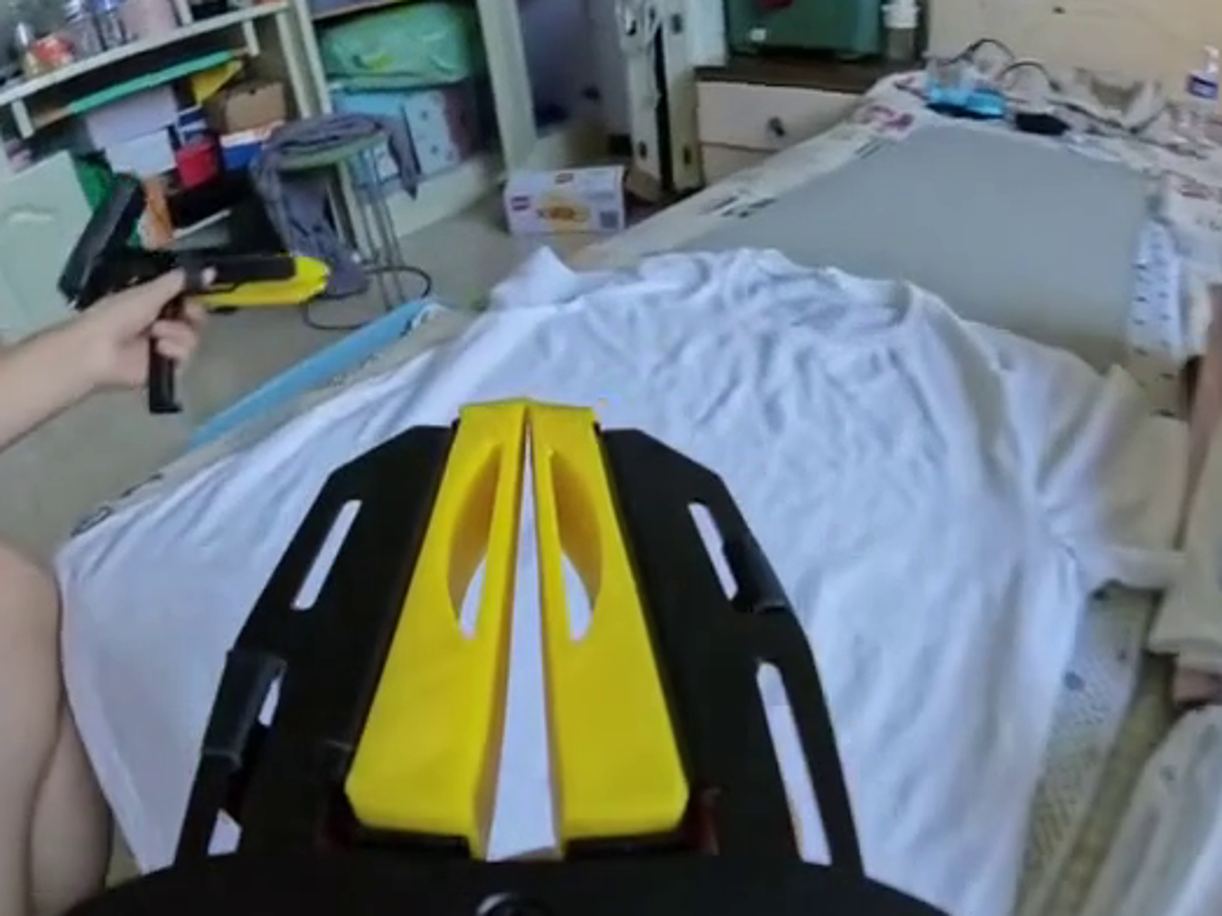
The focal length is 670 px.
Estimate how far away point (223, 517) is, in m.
0.656
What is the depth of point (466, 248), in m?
3.134
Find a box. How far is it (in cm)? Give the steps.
Location: (580, 199)
Endpoints: (506, 206), (622, 198)
Size in the image = sqrt((622 - 506)^2 + (206 - 198)^2) = 116 px
True size: about 56.0 cm
Depth = focal length * true size / size in the image = 670 * 56.0 / 116 = 323.4 cm
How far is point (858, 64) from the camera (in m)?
2.364
